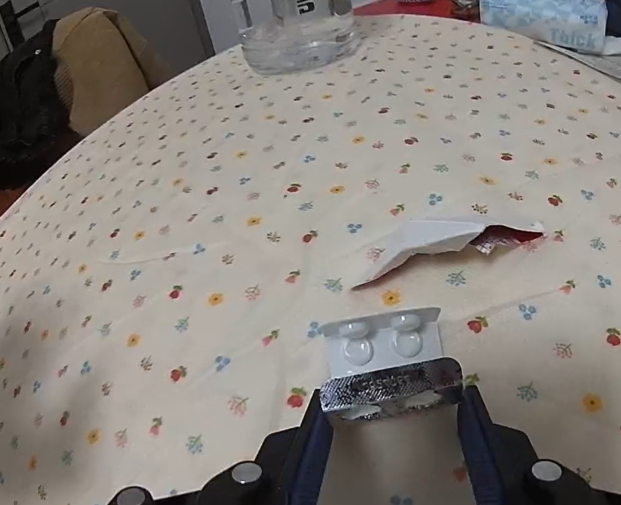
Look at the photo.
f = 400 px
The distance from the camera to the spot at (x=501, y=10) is 330 mm.
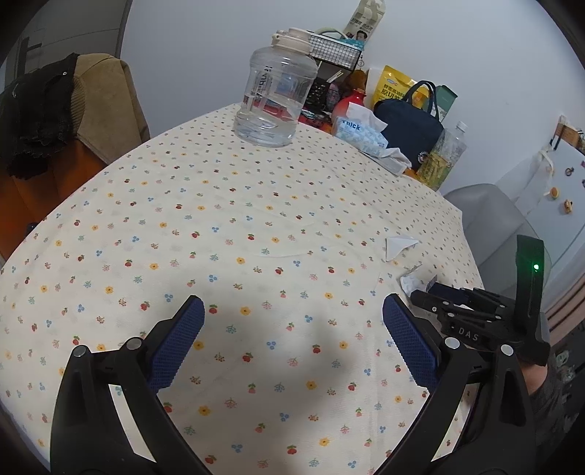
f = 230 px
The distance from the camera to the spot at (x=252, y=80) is 306 mm.
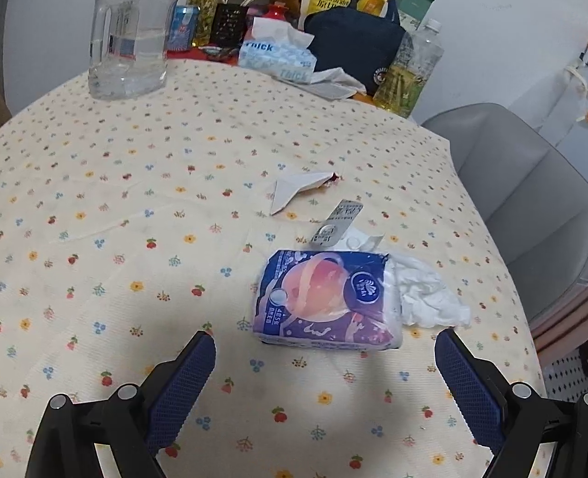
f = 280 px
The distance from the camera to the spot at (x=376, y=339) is 121 mm.
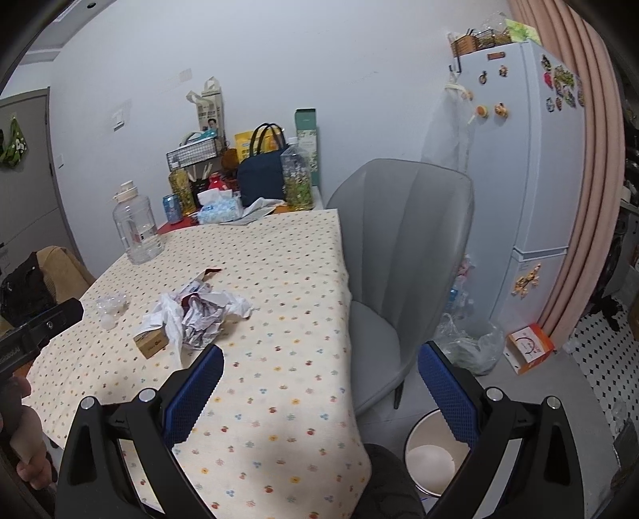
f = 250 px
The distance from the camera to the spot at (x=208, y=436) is 192 mm.
